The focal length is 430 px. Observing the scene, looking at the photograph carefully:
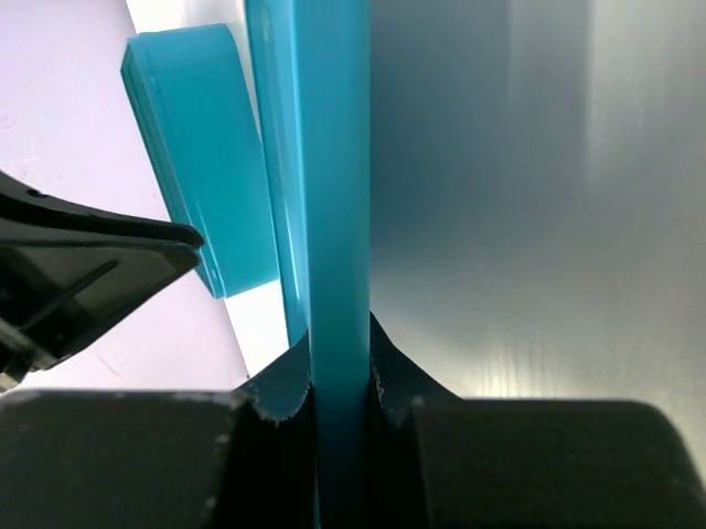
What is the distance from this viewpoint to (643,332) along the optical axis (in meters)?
0.096

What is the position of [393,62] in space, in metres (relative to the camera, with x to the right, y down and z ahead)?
(0.013, -0.067, 0.142)

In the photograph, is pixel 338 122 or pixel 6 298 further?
pixel 6 298

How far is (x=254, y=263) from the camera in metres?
0.312

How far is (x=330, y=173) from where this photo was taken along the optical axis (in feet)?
0.238

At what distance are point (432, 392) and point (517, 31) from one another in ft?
0.274

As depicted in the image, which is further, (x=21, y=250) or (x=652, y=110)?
(x=21, y=250)

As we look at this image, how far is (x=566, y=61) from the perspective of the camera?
3.60 inches

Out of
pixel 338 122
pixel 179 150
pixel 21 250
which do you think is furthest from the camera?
pixel 179 150

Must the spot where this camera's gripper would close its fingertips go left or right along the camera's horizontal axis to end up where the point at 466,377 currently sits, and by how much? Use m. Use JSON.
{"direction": "right", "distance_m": 0.046}

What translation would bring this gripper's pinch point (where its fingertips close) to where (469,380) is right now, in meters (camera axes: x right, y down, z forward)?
(0.047, 0.027, 0.017)

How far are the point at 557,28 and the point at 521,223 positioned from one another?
0.047 metres

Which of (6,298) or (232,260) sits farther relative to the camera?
(232,260)

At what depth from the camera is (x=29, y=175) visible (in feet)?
2.074

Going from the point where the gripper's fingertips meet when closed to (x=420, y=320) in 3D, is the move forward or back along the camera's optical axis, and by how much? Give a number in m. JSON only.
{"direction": "forward", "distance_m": 0.034}

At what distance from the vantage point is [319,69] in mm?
67

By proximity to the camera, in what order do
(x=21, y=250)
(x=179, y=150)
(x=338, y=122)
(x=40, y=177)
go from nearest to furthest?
(x=338, y=122) → (x=21, y=250) → (x=179, y=150) → (x=40, y=177)

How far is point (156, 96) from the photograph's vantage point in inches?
10.06

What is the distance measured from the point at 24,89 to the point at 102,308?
0.594 m

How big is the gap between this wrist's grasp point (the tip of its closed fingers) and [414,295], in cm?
4.2

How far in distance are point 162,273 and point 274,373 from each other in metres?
0.143

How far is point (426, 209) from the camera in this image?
154 millimetres

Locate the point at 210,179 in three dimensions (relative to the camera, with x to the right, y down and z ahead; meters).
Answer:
(-0.094, -0.055, 0.280)

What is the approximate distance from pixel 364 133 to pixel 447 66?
0.065 metres

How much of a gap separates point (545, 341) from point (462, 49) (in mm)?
85

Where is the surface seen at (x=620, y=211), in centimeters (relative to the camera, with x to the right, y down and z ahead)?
(5.7, -1.1, 9.2)

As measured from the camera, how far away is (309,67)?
0.067 meters
